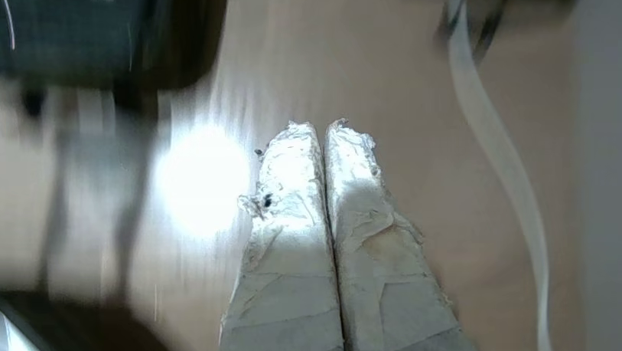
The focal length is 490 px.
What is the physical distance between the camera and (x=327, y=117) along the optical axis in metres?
0.656

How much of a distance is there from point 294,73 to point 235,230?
219 millimetres

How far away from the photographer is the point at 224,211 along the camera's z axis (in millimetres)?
625

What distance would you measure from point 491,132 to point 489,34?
129 millimetres

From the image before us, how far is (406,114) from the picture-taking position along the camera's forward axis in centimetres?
64.8

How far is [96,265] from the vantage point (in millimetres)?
609

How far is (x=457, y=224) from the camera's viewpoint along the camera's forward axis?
0.629 m

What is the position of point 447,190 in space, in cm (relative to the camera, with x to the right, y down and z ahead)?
(17.0, 1.9, 63.5)

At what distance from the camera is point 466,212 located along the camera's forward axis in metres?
0.631

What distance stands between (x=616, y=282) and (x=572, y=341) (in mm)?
104

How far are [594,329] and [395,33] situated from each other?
43.1 cm

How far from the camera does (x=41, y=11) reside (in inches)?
19.41

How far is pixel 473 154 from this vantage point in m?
0.642

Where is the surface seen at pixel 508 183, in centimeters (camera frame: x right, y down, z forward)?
(24.6, 1.1, 63.6)

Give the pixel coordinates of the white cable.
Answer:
(497, 144)
